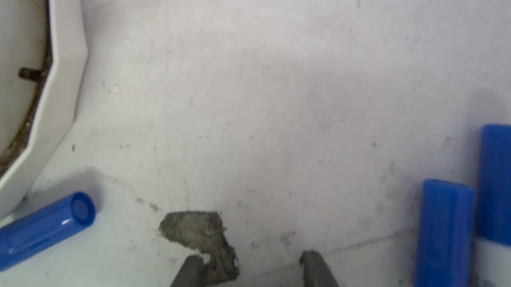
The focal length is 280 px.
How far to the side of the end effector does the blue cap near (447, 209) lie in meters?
0.061 m right
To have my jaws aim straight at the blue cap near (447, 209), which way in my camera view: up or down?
up
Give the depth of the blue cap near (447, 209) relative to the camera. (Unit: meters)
0.085 m
